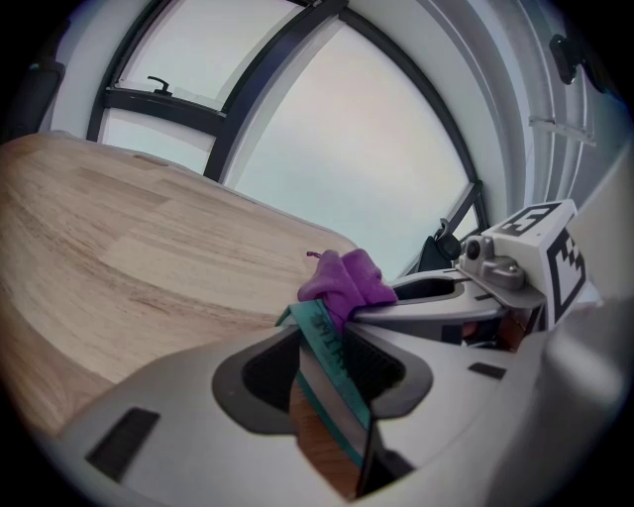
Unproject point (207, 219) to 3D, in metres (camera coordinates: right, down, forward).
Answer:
(-0.161, -0.048, 0.189)

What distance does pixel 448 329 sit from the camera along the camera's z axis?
0.214 feet

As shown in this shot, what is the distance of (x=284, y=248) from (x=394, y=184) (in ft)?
2.914

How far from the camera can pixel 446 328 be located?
0.217 ft

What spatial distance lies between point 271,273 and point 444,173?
1.331 m

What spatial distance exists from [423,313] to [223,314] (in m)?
0.146

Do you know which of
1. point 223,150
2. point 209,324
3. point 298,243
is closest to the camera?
point 209,324

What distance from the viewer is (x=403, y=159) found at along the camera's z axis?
2.436 feet

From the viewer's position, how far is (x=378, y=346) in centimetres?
6.7

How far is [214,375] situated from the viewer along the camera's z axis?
4.3 centimetres

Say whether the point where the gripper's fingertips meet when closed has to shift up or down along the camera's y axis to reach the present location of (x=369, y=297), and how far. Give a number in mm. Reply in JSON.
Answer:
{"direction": "up", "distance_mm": 20}

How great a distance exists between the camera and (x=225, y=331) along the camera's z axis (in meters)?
0.097

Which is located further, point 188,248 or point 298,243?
point 298,243

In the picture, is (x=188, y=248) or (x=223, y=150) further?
(x=223, y=150)

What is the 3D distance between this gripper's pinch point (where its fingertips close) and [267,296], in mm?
71

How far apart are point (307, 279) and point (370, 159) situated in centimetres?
80.8

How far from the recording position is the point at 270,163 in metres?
0.646

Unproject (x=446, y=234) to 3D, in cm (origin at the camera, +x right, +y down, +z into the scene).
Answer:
(66.7, -9.2, 62.9)

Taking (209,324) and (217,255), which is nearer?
(209,324)

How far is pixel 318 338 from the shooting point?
10.6 centimetres

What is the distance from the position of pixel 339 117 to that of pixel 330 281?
82.8 centimetres

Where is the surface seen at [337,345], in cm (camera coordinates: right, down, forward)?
(1.6, 7.4, 10.7)

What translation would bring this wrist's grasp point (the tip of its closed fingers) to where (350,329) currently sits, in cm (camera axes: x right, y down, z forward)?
(1.5, 0.0, -1.5)

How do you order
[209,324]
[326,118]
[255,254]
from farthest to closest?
[326,118]
[255,254]
[209,324]

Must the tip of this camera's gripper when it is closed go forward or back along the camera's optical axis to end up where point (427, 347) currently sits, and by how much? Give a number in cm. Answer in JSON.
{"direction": "back", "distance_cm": 5.5}

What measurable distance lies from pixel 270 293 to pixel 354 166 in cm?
80.3

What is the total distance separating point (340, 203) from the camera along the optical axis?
2.730 feet
